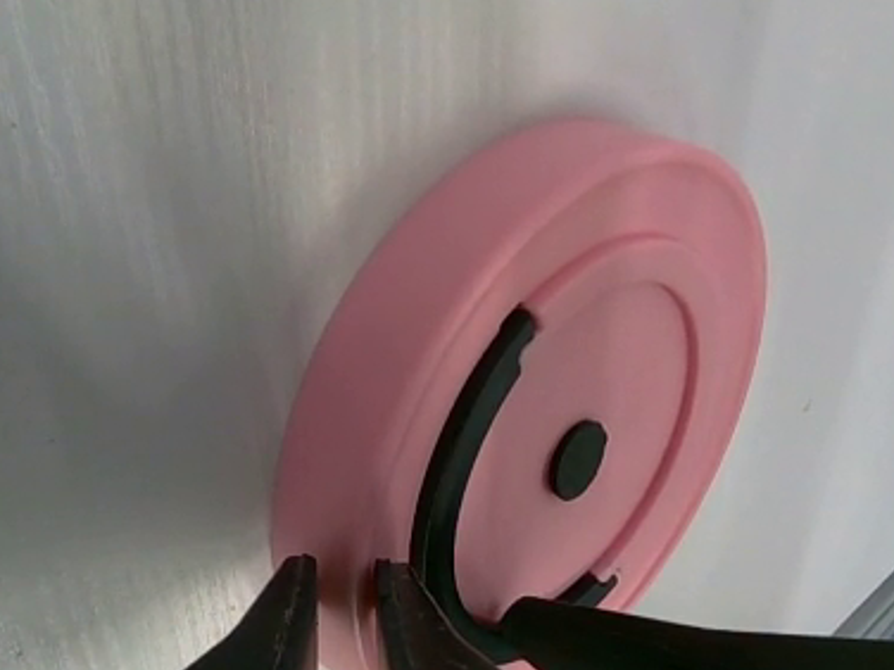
**Question:** Looking at the gripper, is the pink lid @ 609,229 off to its left or its right?
**Answer:** From what I can see, right.

**Question:** if the hand moves 2cm straight ahead, does it still fall short of the pink lid @ 609,229
Write 1 for yes and 0 for no.
**Answer:** 1

